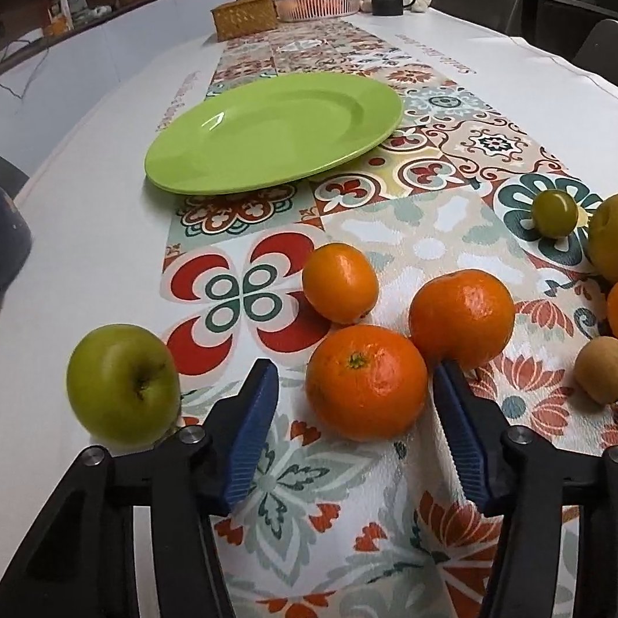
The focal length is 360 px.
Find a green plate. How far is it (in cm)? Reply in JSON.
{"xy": [275, 130], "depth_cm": 28.1}
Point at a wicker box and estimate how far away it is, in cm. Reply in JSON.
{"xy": [244, 15], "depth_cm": 68.5}
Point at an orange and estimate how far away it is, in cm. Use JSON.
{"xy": [367, 382], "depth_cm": 10.7}
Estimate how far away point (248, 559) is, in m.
0.093
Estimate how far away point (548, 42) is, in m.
1.533
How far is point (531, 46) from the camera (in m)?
0.520
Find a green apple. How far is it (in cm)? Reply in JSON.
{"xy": [122, 383], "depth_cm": 10.1}
